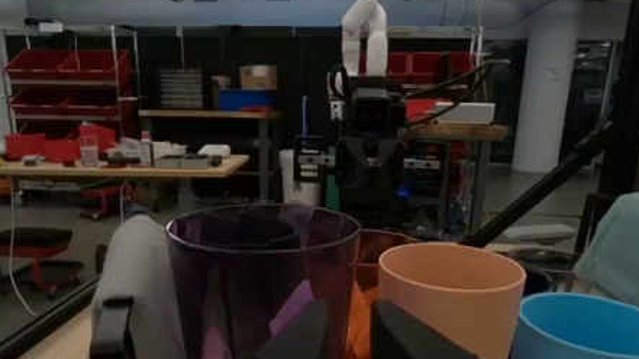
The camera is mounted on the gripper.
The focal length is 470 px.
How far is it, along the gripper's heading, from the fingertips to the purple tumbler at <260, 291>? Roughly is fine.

7 centimetres

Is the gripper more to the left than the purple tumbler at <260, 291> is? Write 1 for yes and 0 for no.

0

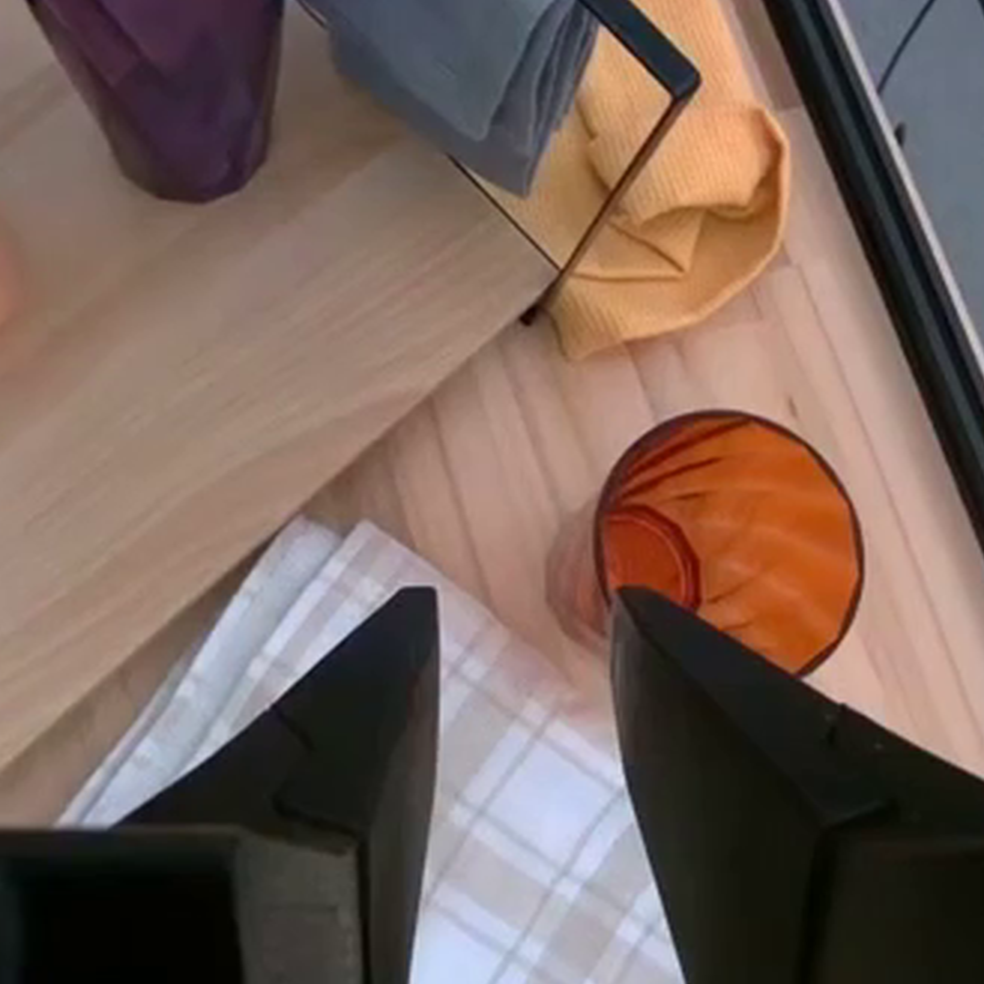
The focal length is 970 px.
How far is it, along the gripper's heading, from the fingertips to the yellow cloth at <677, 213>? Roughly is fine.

34 centimetres

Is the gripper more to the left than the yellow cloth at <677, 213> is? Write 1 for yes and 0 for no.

1

